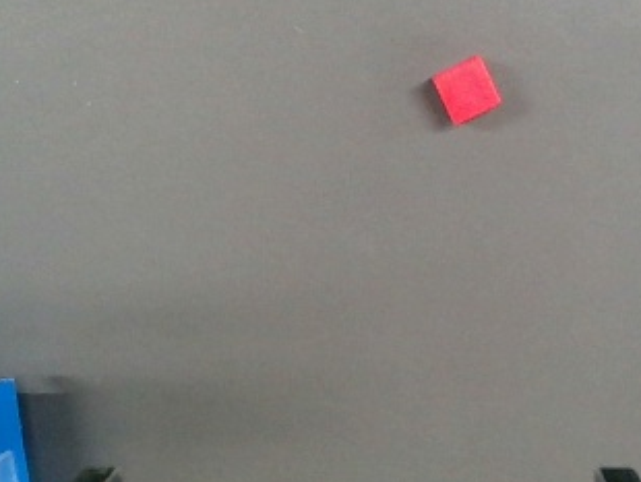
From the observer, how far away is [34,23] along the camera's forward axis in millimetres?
590

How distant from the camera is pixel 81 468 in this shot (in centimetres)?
66.3

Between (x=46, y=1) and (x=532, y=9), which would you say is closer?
(x=532, y=9)

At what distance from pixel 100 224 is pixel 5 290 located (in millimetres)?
94

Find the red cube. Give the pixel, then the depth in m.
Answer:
[464,94], 0.532 m

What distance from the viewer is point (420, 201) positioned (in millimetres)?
585

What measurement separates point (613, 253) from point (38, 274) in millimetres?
434

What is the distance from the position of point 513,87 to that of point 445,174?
0.079m

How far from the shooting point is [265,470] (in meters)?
0.647

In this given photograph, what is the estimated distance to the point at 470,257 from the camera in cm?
59.0

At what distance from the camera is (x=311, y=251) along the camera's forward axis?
1.978ft

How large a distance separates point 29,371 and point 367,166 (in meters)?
0.310

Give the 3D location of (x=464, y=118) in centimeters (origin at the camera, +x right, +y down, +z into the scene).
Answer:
(9.8, -8.3, 53.6)

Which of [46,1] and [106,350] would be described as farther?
[106,350]

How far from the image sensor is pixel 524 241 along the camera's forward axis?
583 millimetres

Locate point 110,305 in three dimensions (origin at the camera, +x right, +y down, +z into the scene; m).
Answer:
(-0.159, 0.049, 0.631)

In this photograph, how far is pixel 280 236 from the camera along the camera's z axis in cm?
60.3

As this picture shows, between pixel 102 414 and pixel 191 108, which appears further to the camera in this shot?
pixel 102 414
